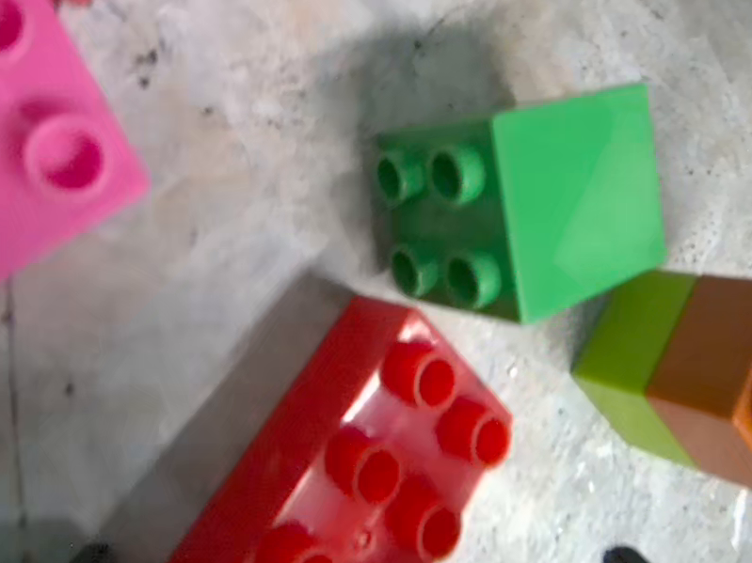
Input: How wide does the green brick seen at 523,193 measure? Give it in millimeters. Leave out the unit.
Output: 33
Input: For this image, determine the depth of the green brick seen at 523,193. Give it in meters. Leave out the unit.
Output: 0.102
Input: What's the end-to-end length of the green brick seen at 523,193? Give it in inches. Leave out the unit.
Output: 2.0
